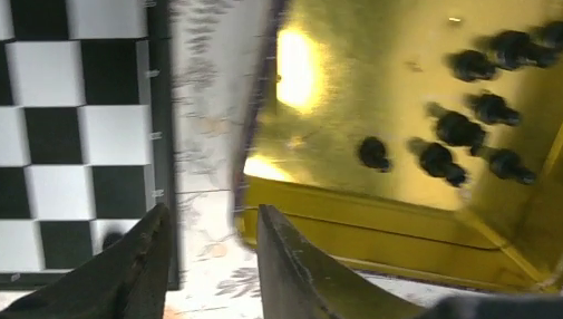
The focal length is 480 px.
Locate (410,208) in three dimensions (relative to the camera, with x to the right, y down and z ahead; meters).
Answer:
(0.073, 0.028, 0.287)

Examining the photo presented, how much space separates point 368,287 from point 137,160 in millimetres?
181

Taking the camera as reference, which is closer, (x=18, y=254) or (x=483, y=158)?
(x=18, y=254)

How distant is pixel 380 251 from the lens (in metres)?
0.262

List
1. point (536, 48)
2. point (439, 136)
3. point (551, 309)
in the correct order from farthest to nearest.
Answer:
point (439, 136) > point (536, 48) > point (551, 309)

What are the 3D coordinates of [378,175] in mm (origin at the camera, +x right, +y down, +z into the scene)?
(52, 9, 276)

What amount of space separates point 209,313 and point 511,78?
216 mm

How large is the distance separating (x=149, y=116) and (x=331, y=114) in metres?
0.095

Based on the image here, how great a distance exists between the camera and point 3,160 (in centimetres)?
23.2

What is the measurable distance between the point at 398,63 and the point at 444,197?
0.083 metres

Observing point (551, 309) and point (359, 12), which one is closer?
point (551, 309)

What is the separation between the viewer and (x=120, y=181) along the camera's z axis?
245 millimetres

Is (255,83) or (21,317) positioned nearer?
(21,317)

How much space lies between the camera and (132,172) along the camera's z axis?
0.801 feet

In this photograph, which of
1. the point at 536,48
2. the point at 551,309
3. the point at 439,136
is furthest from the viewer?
the point at 439,136

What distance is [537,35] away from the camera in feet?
0.850

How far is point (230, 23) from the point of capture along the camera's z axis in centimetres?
24.2

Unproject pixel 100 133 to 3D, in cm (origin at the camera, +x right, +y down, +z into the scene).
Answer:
(-9.2, -1.3, 23.5)

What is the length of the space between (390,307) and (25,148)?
21.8cm

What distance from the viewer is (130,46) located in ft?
0.733

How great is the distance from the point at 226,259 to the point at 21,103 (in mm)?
144

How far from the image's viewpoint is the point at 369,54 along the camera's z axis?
251 millimetres

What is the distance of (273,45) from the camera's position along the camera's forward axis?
19.7 cm
